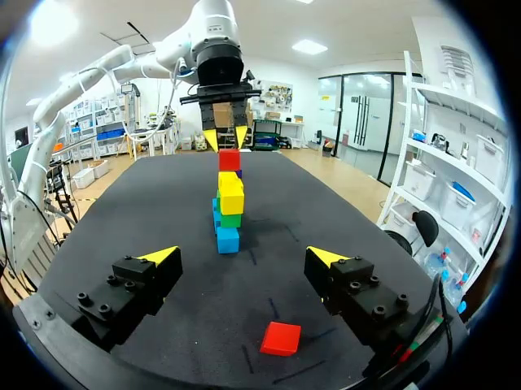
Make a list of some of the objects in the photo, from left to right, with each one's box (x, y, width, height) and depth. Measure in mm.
yellow block: [137, 246, 41, 19], 81 mm
blue block: [213, 210, 8, 24], 285 mm
blue block: [217, 227, 22, 27], 234 mm
red block: [218, 149, 23, 22], 255 mm
green block: [221, 214, 21, 14], 249 mm
cardboard box: [265, 111, 16, 9], 4266 mm
yellow block: [307, 246, 45, 22], 82 mm

